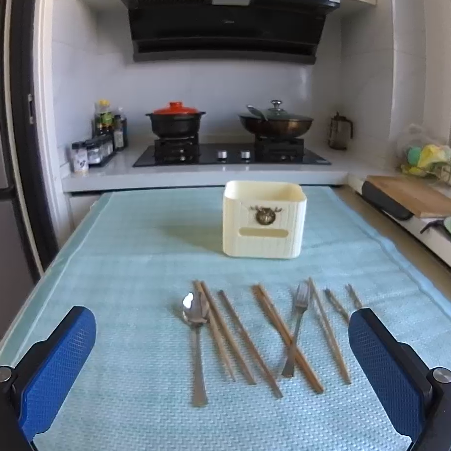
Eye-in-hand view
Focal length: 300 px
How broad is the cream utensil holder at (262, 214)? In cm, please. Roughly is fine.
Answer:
15
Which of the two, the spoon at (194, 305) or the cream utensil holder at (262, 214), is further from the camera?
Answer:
cream utensil holder
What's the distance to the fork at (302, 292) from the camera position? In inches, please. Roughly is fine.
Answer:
19
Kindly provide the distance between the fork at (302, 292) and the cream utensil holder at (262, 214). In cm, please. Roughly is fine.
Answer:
16
